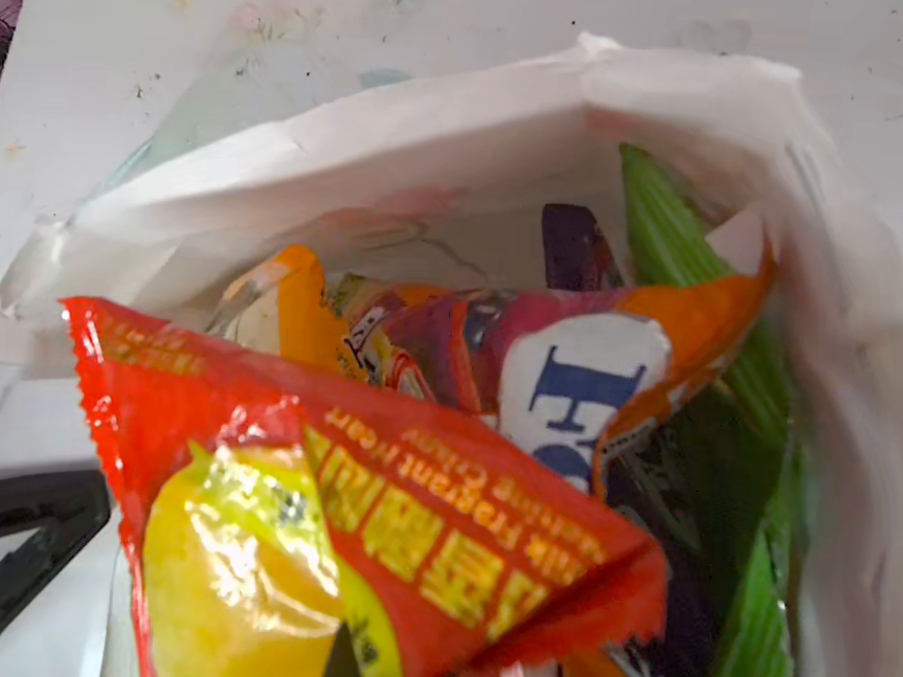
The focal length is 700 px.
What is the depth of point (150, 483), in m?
0.10
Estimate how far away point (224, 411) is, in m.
0.09
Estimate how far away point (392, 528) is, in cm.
8.2
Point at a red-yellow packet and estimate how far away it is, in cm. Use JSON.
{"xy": [487, 566], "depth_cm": 7.8}
